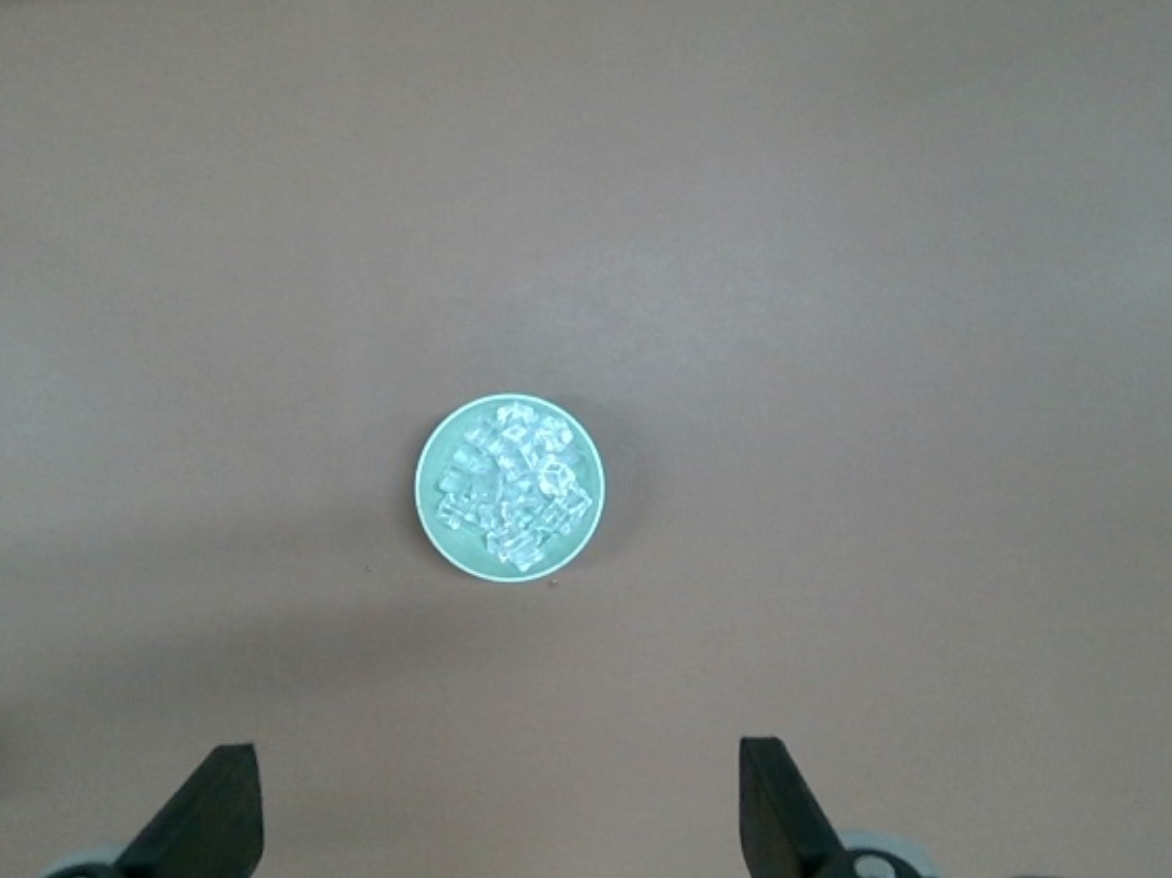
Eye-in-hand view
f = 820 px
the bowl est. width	13.4 cm
